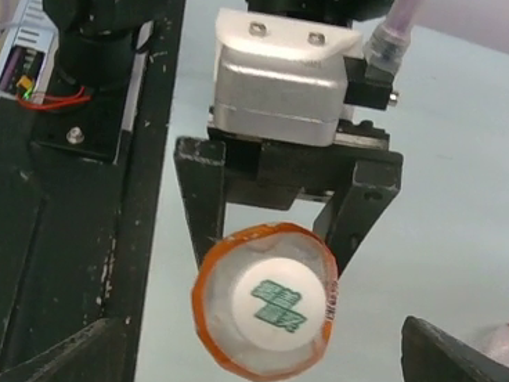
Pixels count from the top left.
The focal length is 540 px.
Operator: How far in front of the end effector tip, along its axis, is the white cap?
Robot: 1.9 centimetres.
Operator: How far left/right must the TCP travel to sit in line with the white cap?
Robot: Right 0.6 centimetres.
